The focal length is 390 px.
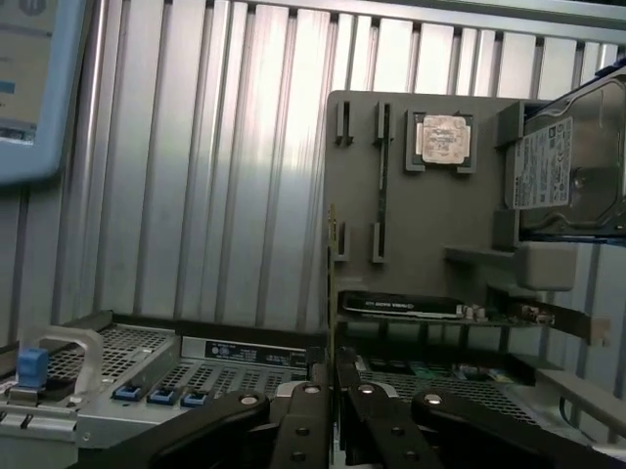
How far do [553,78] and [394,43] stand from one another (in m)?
0.155

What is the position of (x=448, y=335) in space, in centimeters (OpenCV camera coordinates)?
(13.1, 9.3, 36.9)

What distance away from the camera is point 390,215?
0.355 meters

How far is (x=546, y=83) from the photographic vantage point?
363mm

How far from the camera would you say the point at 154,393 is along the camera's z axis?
0.224 m

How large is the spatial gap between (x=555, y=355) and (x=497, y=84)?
0.878ft

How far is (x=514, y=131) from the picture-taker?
1.078 ft

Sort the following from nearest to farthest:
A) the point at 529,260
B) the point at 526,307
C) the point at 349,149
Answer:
the point at 529,260, the point at 526,307, the point at 349,149

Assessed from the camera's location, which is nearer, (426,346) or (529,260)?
(529,260)

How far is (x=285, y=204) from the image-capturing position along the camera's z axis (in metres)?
0.362

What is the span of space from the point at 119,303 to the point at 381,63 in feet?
1.101

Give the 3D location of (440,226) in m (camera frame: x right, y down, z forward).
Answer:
(0.119, -0.012, 0.356)

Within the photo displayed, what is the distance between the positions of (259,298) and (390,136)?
18.9 cm

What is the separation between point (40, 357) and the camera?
0.206 meters

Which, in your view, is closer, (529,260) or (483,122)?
(529,260)

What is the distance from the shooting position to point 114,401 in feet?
0.711

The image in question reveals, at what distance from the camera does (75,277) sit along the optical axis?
1.181ft
